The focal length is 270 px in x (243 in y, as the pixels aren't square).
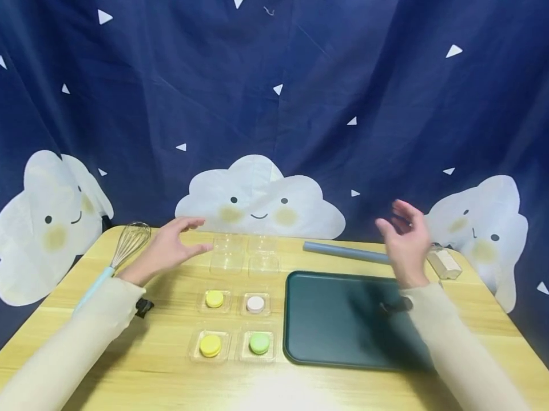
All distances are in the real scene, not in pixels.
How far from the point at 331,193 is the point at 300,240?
17.0 cm

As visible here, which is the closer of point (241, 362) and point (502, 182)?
point (241, 362)

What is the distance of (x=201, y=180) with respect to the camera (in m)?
0.680

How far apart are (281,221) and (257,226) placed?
0.068m

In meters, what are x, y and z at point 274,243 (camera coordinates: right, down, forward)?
(0.001, 0.113, 0.724)

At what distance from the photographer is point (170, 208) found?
727 mm

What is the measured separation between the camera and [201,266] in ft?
2.158

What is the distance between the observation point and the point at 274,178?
2.139ft

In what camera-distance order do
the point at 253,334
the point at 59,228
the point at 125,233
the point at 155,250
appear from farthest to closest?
the point at 125,233 → the point at 59,228 → the point at 253,334 → the point at 155,250

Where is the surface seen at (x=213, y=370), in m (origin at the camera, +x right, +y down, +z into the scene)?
(-0.106, 0.320, 0.470)

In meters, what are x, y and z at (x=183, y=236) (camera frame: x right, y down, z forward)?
(-0.247, 0.094, 0.736)

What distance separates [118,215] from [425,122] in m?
0.807

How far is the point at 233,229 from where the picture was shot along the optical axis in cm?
74.4

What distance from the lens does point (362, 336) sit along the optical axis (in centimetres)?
52.7

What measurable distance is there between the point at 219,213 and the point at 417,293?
496 millimetres

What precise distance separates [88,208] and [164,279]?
305mm

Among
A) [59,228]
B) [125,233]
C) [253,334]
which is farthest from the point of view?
[125,233]

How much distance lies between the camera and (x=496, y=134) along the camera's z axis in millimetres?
564

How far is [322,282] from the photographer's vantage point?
61.9 cm

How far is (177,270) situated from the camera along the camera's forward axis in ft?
2.086

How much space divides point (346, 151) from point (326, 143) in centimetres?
5.2

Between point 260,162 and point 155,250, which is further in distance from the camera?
point 260,162

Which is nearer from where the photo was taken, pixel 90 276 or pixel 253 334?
pixel 253 334
